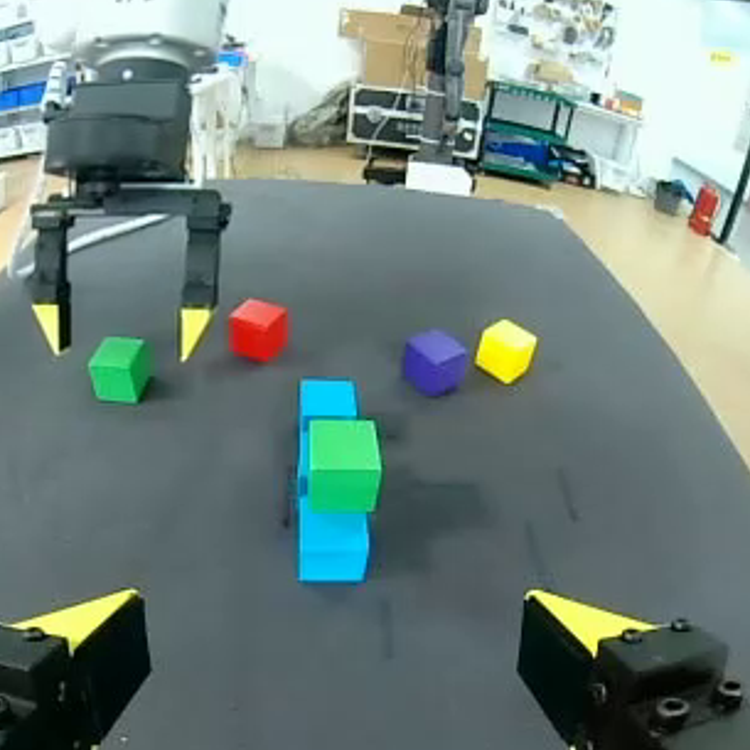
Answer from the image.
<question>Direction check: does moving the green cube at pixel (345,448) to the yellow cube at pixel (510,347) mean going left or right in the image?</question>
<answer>right</answer>
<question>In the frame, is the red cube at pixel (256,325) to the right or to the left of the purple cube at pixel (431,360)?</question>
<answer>left</answer>
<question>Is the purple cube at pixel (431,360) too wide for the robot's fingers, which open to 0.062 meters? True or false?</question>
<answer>false</answer>
